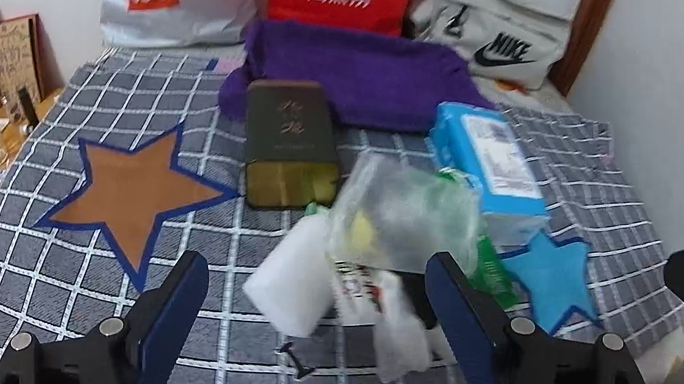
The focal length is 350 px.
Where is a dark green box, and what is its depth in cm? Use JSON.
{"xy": [290, 141], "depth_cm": 28.2}
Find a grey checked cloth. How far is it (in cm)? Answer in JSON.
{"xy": [43, 253], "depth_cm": 22.3}
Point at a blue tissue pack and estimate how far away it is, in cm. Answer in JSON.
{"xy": [491, 158], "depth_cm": 31.6}
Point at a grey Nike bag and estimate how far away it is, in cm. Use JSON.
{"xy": [491, 41], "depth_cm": 52.2}
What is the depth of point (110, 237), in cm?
25.6
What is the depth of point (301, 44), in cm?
51.4
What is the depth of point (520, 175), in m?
0.307
